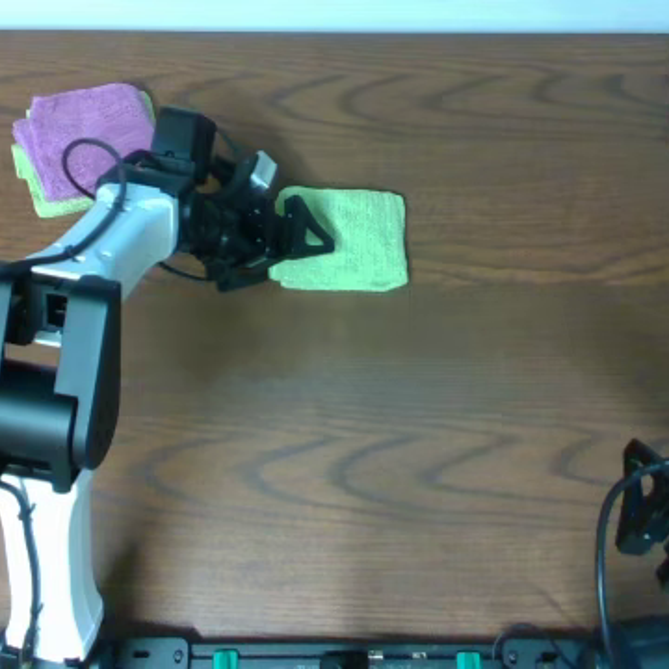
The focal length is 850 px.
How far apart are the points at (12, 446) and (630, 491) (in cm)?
40.8
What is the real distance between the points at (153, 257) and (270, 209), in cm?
20.0
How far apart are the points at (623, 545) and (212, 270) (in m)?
0.508
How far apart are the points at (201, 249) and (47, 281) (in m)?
0.291
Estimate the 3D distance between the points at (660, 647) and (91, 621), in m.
0.459
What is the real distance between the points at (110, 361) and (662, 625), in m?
0.498
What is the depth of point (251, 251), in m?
0.851
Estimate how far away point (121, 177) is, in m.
0.711
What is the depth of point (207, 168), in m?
0.816
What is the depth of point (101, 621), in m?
0.702
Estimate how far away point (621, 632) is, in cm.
69.9
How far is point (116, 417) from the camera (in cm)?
58.5
